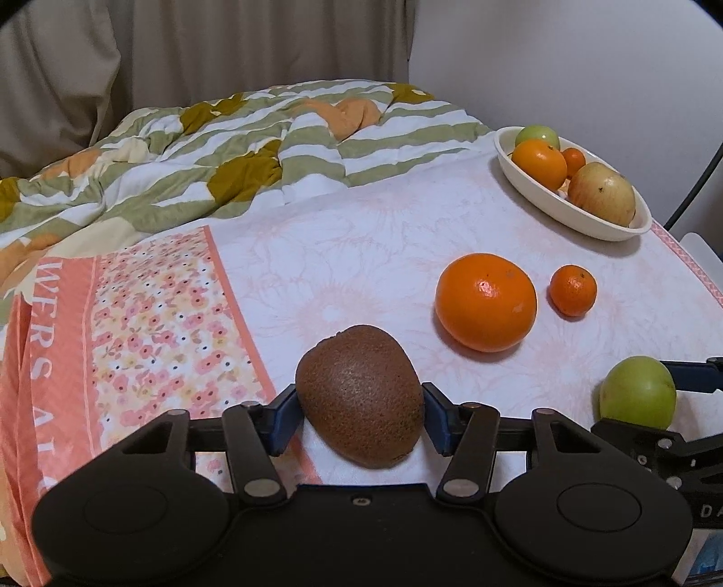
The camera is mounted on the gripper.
The physical width of the kiwi comes out to 4.8 centimetres.
The green fruit located at (536, 131) and the kiwi differ in depth, and the closer of them is the kiwi.
Looking through the camera, the pink flowered towel is about 18.1 centimetres away.
